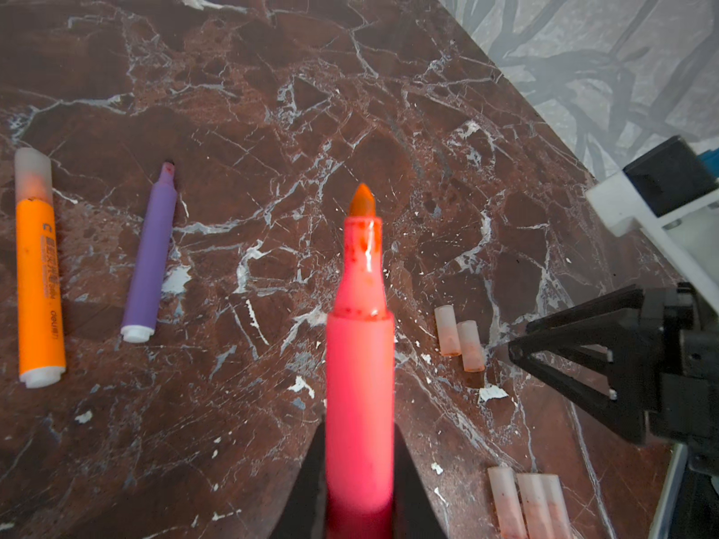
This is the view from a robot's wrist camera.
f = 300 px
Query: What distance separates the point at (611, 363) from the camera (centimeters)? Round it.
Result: Roughly 17 centimeters from the viewpoint.
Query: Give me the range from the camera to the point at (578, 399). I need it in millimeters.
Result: That's 187 millimeters.
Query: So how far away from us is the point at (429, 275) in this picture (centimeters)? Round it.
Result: Roughly 27 centimeters from the viewpoint.
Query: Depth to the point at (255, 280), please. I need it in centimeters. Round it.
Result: About 21 centimeters from the camera.
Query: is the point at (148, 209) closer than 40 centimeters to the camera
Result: yep
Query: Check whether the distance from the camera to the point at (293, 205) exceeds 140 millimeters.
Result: yep
